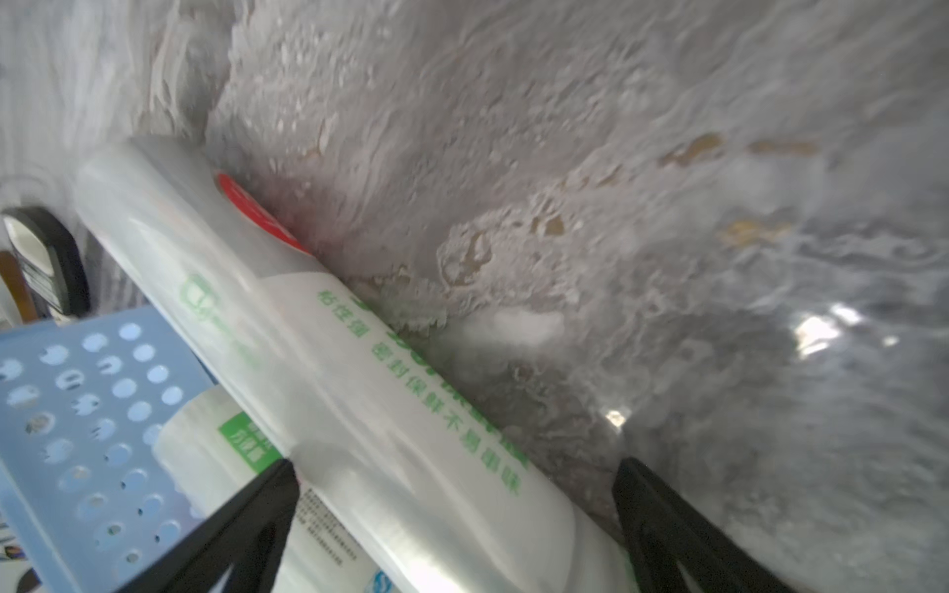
* **the green label at (241, 433) L/R:** left
* **tool tip to the green label at (241, 433) along axis:** 2 cm
